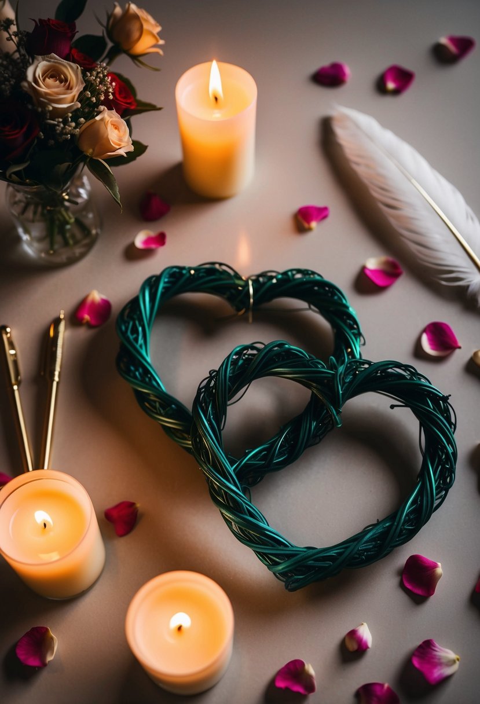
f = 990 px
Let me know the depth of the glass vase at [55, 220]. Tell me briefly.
It's 87.0 centimetres away.
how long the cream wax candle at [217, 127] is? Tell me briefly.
It's 12.2 centimetres long.
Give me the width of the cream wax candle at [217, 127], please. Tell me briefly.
I'd say 6.8 centimetres.
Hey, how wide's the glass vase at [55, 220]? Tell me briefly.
Looks like 8.5 centimetres.
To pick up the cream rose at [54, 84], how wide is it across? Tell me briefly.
I'd say 4.7 centimetres.
